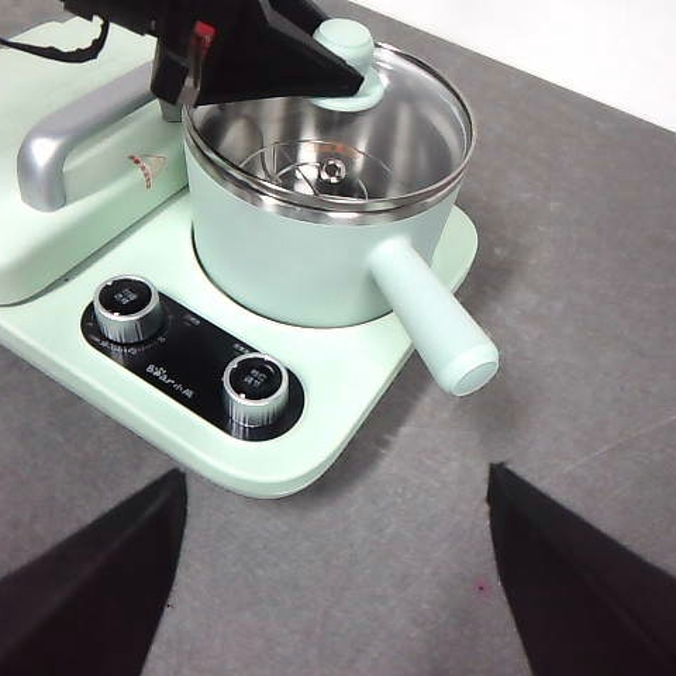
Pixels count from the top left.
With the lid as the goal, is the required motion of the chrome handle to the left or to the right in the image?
right
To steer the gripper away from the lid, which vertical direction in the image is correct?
down
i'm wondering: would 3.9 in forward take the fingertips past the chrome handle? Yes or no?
No
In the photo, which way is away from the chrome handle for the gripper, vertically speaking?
down
